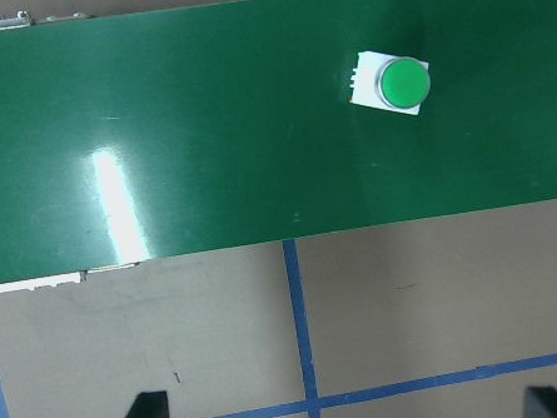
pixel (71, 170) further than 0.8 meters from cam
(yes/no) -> no
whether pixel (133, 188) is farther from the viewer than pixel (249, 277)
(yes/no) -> no
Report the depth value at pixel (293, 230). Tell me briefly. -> It's about 0.372 meters away.
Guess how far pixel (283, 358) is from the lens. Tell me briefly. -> Close to 0.468 meters.
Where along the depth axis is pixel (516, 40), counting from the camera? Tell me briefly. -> About 0.356 meters.
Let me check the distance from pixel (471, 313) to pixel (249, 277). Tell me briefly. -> They're about 0.183 meters apart.
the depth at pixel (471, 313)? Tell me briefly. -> Estimated at 0.470 meters.
